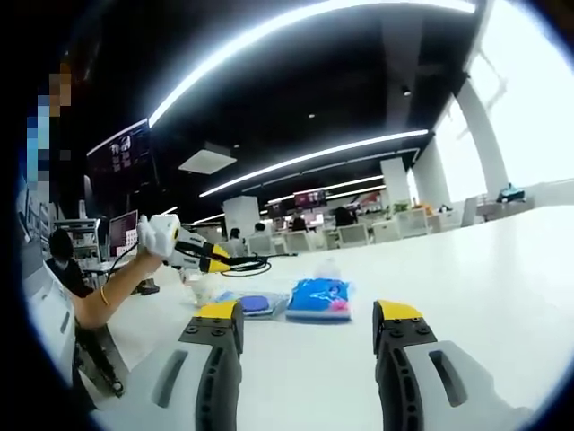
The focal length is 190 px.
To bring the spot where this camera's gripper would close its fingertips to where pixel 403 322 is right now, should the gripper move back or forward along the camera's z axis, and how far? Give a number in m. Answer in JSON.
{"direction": "back", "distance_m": 0.052}

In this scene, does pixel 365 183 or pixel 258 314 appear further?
pixel 365 183

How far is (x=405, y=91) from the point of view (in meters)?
2.334

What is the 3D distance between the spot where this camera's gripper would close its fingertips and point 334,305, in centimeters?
23.3

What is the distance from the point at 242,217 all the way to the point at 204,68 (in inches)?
158.04

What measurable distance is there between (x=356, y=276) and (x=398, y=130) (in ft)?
13.868

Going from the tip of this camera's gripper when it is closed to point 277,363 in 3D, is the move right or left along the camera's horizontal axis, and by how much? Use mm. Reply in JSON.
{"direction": "left", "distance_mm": 48}

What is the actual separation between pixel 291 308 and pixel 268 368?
0.162 meters

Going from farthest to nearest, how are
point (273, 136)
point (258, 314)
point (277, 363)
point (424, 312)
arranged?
point (273, 136) > point (258, 314) > point (424, 312) > point (277, 363)

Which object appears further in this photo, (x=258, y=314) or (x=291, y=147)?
(x=291, y=147)

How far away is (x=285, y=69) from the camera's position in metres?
1.919

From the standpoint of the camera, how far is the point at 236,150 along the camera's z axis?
3.676 meters

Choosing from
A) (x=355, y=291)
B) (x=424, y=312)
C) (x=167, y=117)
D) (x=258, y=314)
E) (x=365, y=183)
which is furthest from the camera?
(x=365, y=183)

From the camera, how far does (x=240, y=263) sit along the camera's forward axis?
14.92 inches

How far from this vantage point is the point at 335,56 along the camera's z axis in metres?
1.735

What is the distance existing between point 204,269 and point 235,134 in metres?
3.446

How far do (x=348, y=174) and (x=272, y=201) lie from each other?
7.406 feet

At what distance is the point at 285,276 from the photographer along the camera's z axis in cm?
74.6

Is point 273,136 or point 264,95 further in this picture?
point 273,136

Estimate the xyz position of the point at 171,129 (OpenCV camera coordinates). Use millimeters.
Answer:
(-2249, -1518, 2414)

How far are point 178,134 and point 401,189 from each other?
534.8 cm

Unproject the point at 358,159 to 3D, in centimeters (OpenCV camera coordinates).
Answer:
(150.0, -161.6, 488.1)

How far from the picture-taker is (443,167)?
3.177 metres

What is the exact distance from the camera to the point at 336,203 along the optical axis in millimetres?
5099

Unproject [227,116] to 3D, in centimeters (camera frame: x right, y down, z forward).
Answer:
(-123.9, -166.7, 260.4)

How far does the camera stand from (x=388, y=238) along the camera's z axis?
9.023ft

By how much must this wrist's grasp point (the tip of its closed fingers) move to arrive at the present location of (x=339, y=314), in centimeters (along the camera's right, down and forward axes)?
(5.6, 12.4, 19.2)
